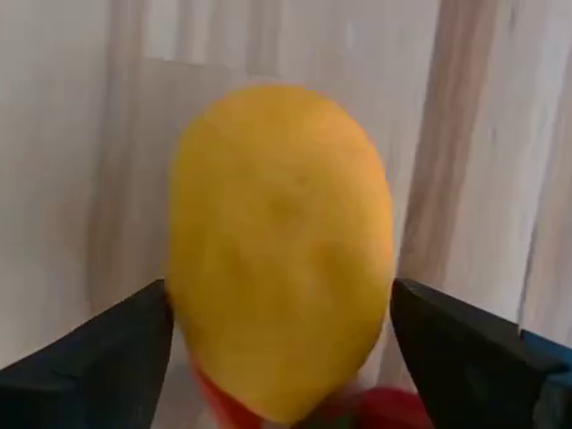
whats the distance gripper tips -> the lemon
Report lengths in millimetres.

28 mm

